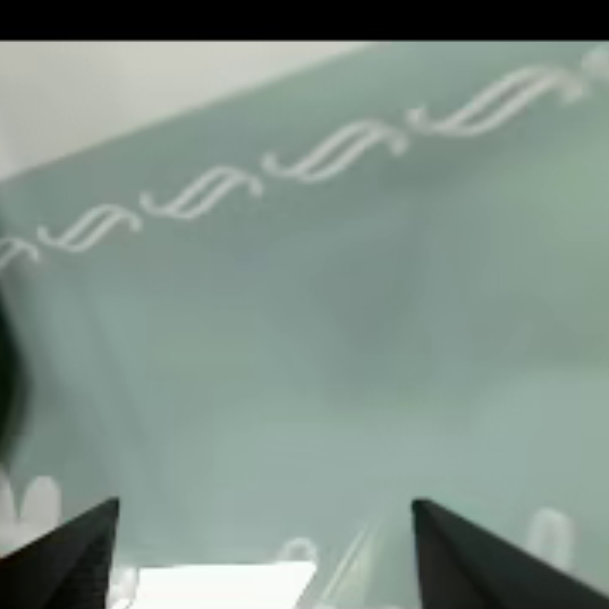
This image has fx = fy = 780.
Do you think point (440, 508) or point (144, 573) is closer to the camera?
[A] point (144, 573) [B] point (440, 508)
[B] point (440, 508)
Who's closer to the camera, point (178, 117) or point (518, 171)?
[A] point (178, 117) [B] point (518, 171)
[B] point (518, 171)
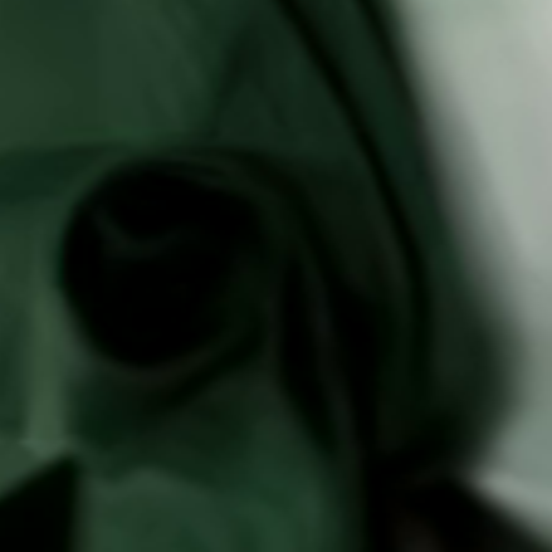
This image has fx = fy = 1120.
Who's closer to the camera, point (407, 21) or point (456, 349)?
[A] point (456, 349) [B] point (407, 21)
[B] point (407, 21)
